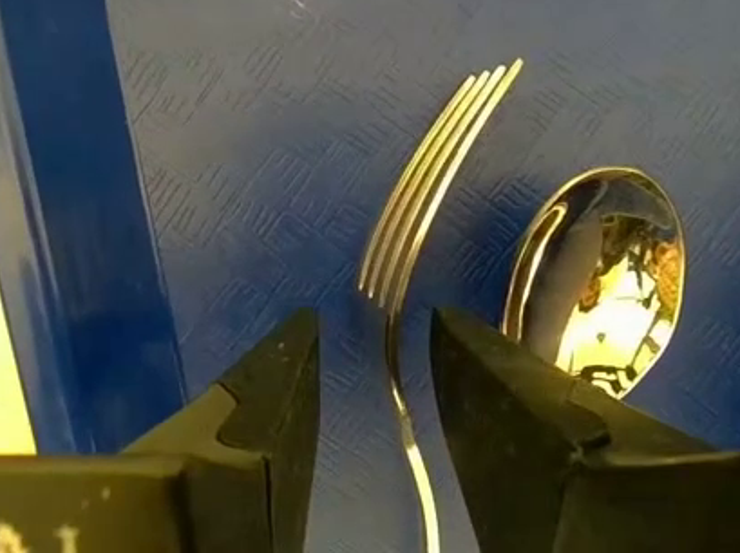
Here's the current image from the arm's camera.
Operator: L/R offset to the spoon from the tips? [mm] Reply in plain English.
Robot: In the left-right direction, the spoon is displaced from the claw by 38 mm to the right.
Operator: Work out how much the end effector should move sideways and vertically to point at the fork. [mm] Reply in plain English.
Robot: Lining up the fingers on the fork means moving them 12 mm to the right and 25 mm up.
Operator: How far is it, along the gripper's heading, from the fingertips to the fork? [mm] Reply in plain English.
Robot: Looking down the gripper's axis, the fingertips are behind the fork by 20 mm.
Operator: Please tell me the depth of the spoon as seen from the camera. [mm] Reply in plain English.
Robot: The spoon has a depth from the camera of 100 mm.
